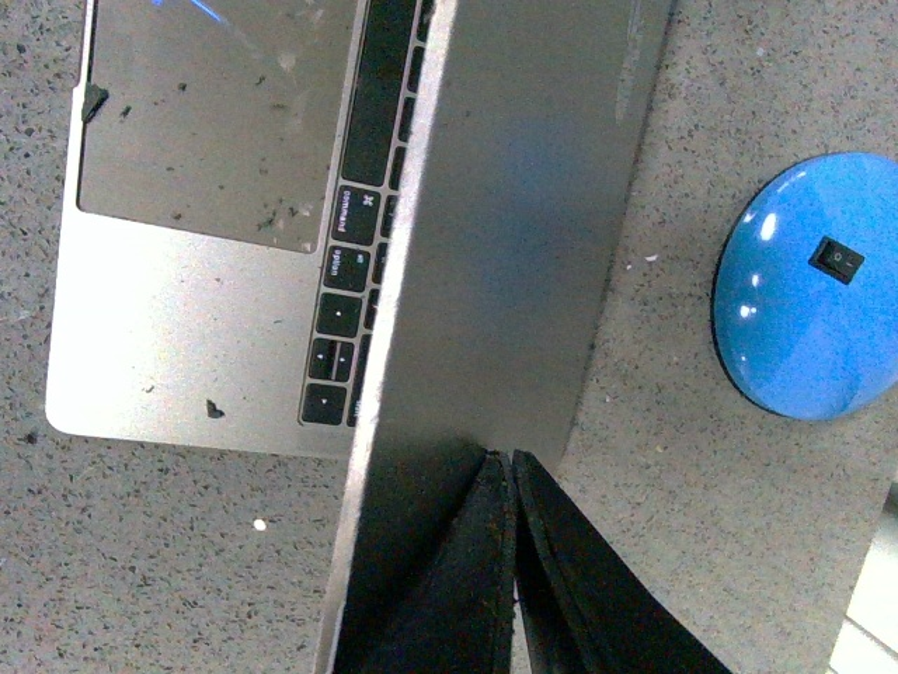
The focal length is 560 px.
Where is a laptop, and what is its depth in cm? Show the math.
Location: (331, 200)
Edges: (65, 191), (616, 239)
Size in the image = sqrt((616 - 65)^2 + (239 - 191)^2) = 553 px
True size: about 21.9 cm
Distance from the camera = focal length * true size / size in the image = 560 * 21.9 / 553 = 22.2 cm
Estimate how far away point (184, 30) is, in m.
0.196
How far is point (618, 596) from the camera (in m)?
0.066
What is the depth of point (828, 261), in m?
0.254
